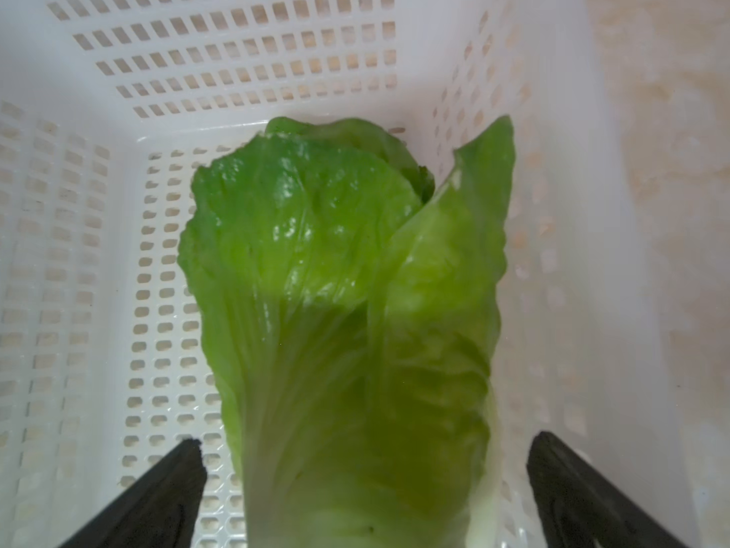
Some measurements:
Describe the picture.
A head of leafy green lettuce or cabbage lies in a white perforated plastic basket, with two dark gripper fingers at the bottom edge.
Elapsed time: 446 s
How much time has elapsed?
446 s
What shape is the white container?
Rectangular, with open top
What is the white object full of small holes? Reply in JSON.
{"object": "plastic basket"}
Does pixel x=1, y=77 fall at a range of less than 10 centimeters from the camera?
no
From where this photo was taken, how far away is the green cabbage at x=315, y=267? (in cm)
8.6
